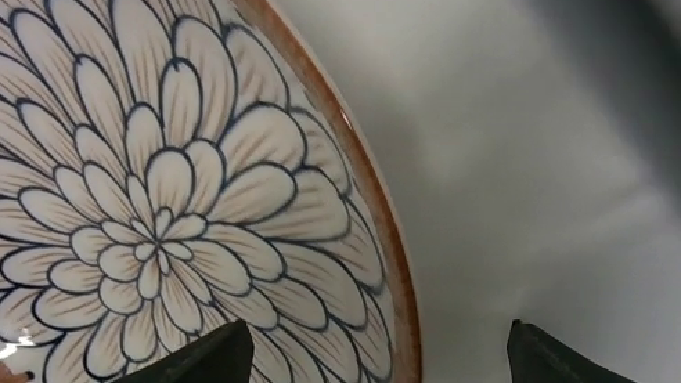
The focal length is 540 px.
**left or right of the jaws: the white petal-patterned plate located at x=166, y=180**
Should be left.

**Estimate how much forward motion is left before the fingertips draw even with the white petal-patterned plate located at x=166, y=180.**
Around 4.5cm forward.

